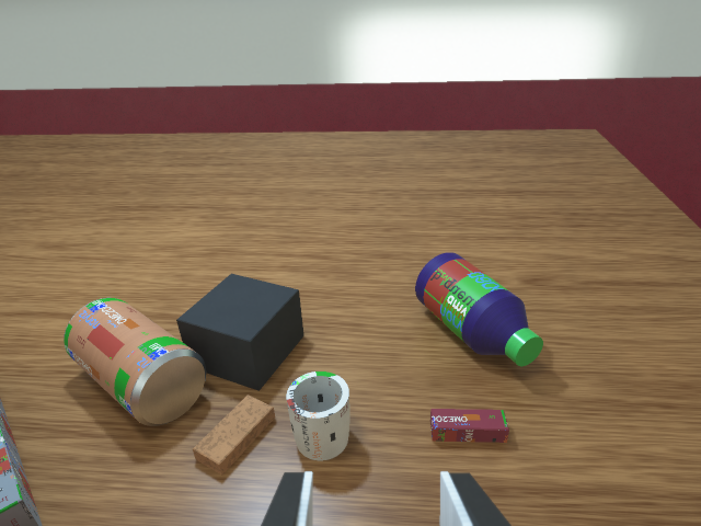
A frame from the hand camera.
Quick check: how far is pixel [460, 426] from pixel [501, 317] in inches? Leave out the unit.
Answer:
4
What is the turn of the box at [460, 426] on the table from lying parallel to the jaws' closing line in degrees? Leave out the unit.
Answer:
3
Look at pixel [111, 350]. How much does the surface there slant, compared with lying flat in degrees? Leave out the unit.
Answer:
34
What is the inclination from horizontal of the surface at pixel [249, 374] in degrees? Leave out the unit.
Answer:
90
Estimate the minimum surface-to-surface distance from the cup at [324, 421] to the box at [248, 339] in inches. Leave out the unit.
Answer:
2
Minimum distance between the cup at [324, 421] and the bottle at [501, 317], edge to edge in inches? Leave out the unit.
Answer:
5
